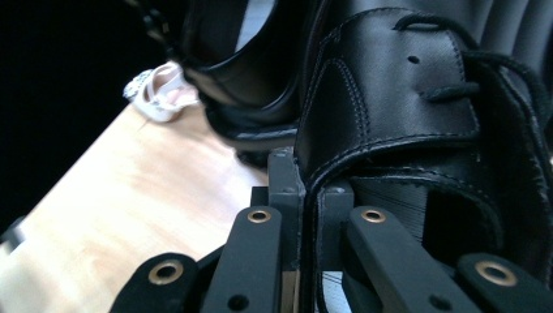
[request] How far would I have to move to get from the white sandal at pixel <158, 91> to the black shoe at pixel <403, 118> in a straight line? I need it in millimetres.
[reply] Approx. 386 millimetres.
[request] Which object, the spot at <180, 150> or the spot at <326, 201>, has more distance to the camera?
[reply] The spot at <180, 150>.
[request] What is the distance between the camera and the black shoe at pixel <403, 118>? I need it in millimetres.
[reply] Approx. 80 millimetres.
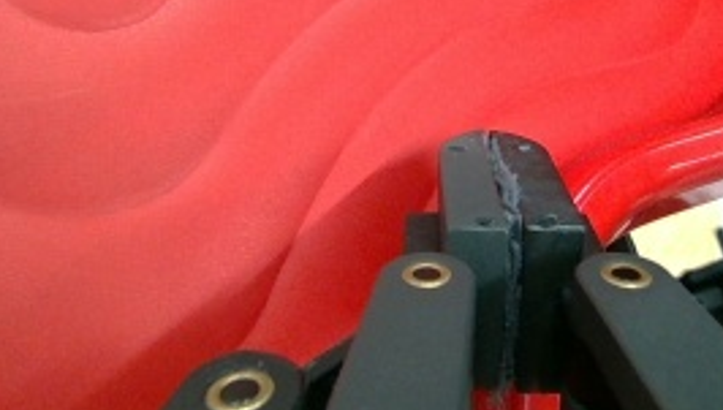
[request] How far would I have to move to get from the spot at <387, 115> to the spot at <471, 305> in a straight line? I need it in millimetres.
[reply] Approx. 69 millimetres.
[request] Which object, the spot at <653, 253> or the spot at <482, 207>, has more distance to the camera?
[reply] The spot at <653, 253>.
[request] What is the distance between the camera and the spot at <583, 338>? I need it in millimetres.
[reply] Approx. 71 millimetres.
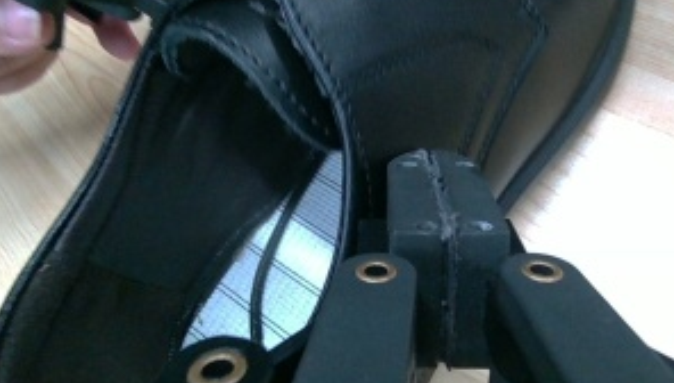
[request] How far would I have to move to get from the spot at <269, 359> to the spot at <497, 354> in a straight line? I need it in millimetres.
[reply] Approx. 35 millimetres.
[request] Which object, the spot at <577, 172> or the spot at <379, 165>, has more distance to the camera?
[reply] The spot at <577, 172>.
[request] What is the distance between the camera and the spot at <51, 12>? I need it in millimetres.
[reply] Approx. 164 millimetres.
